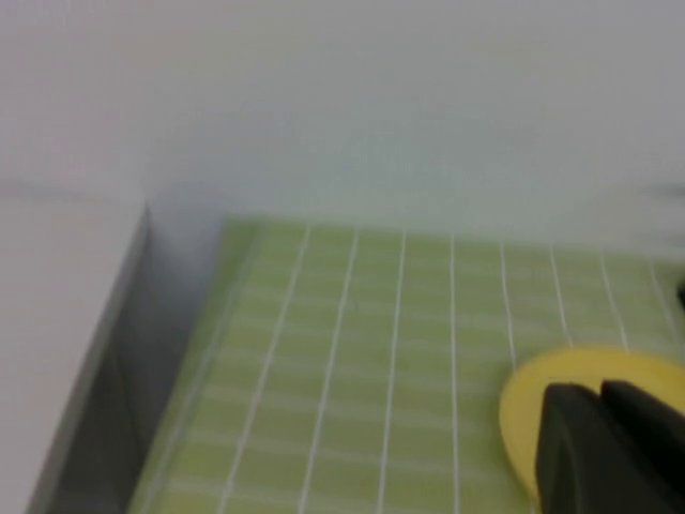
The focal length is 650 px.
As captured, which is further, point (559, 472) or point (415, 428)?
point (415, 428)

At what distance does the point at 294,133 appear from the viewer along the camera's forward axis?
556 mm

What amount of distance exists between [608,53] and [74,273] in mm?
450

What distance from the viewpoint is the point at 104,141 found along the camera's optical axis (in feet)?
1.878

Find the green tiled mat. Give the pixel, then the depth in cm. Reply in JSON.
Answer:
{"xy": [353, 352], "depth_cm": 48.8}

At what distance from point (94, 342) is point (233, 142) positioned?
0.674 feet

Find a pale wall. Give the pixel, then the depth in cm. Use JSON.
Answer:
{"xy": [353, 108], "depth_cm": 53.8}

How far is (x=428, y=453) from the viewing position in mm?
424

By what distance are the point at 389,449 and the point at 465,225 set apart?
0.258 meters

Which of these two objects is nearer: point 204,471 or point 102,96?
point 204,471

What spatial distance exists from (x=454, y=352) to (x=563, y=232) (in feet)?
0.623

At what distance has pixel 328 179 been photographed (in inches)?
22.98

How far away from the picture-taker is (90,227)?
57.8 cm

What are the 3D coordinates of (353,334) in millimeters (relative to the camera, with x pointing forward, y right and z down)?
(502, 12, 49)

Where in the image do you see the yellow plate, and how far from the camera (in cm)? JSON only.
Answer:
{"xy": [522, 406], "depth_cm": 46.0}

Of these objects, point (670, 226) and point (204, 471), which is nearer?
point (204, 471)

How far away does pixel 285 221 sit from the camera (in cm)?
61.2

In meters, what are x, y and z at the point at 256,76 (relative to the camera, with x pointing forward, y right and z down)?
(0.525, -0.066, -0.157)

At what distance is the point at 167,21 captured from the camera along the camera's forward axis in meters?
0.500

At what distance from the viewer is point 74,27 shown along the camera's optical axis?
20.03 inches
